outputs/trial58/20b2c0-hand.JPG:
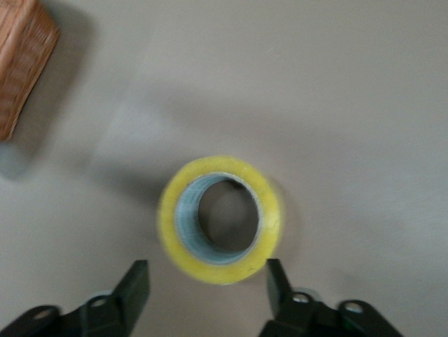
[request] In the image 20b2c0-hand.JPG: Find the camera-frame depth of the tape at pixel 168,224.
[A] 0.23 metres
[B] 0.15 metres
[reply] A
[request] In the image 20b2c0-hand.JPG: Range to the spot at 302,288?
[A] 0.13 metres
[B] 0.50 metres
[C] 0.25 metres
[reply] C
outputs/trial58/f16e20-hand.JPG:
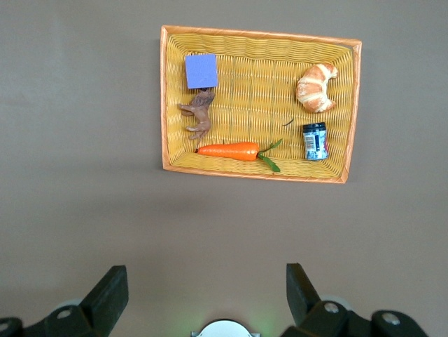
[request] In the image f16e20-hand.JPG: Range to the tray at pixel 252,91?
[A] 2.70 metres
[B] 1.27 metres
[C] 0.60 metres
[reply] C
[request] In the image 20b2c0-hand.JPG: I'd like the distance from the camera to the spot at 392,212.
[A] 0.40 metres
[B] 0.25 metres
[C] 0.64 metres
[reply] B
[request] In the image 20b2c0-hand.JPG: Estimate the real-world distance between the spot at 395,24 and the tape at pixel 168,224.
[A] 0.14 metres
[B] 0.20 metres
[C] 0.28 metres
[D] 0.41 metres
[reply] C
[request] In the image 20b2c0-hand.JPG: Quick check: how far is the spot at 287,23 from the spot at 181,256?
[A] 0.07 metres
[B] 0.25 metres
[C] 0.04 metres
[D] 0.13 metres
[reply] B
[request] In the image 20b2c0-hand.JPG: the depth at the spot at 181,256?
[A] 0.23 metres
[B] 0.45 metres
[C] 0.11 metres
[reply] A
